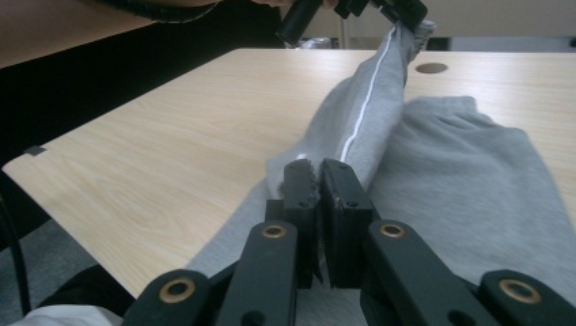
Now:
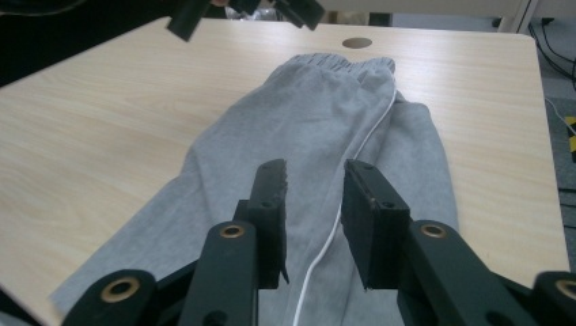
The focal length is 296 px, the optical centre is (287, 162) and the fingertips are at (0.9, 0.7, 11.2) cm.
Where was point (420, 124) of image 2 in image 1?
[520, 149]
